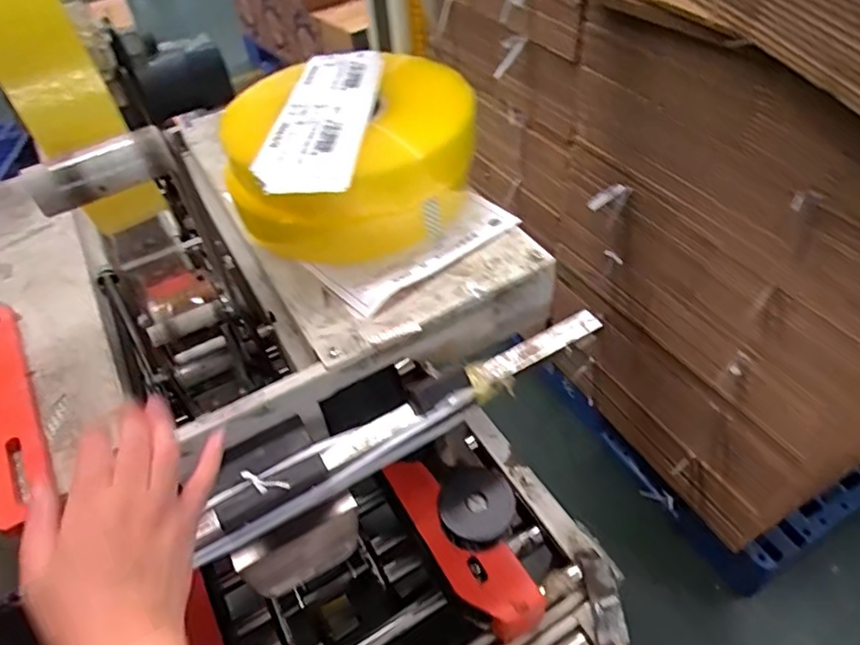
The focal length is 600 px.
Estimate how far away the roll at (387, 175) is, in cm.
68.5
